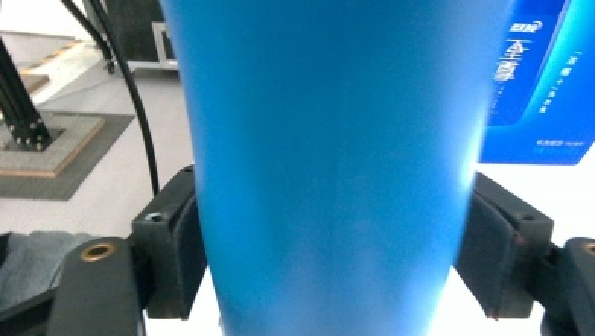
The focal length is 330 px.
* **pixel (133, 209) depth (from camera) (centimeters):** 120.0
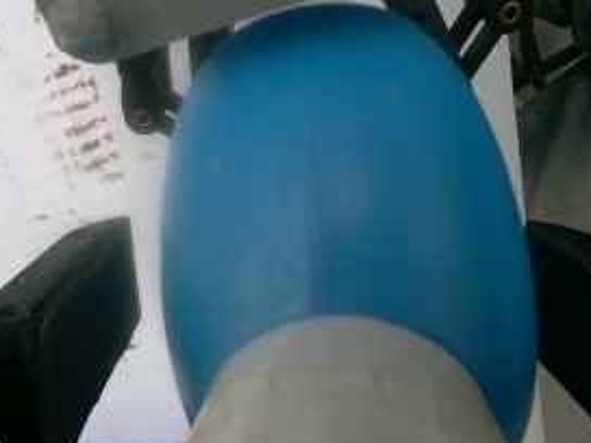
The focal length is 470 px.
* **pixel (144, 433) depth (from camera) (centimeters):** 33.9
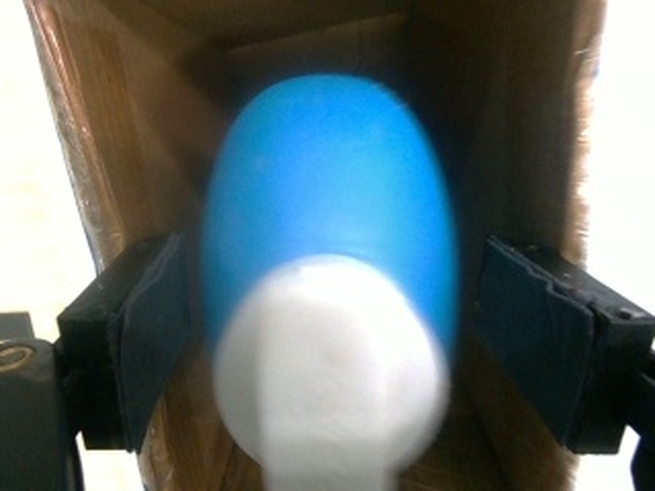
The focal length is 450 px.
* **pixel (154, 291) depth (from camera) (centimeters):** 7.6
